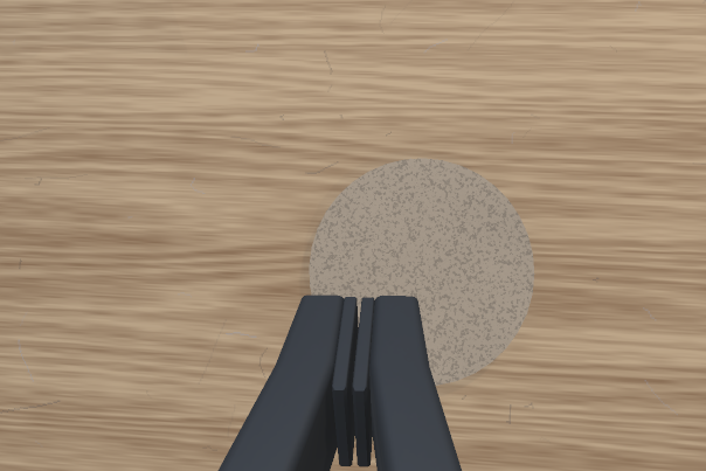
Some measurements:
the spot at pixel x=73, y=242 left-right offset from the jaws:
13 centimeters to the left
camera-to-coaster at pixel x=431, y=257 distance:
24 centimeters
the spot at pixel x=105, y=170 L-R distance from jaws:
12 centimeters to the left
